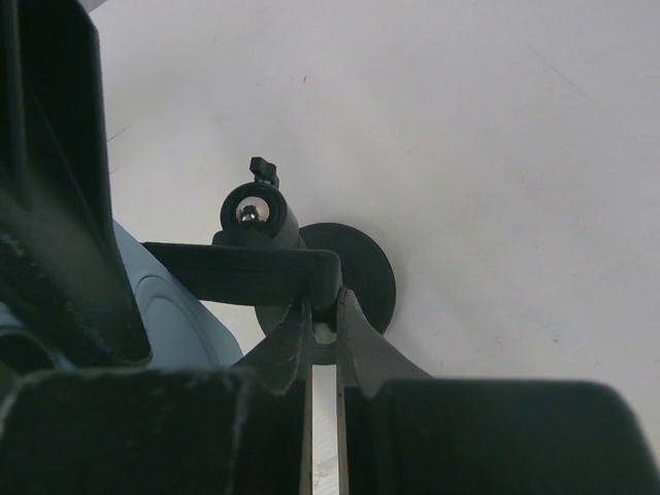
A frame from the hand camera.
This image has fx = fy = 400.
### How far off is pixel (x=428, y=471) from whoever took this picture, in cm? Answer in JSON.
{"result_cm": 2.9}

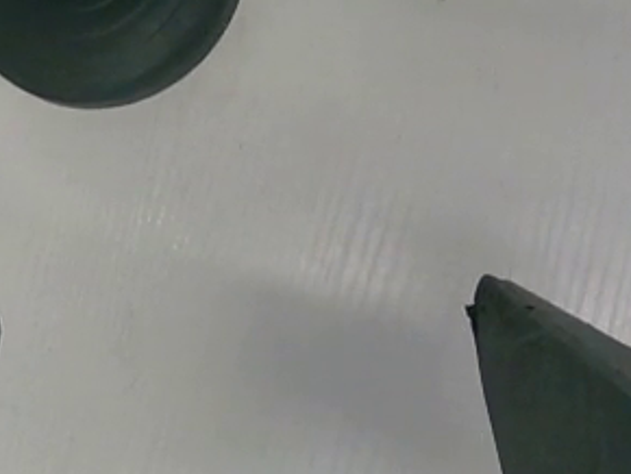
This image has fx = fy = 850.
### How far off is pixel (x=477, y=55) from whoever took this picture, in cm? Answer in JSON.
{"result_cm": 28.7}

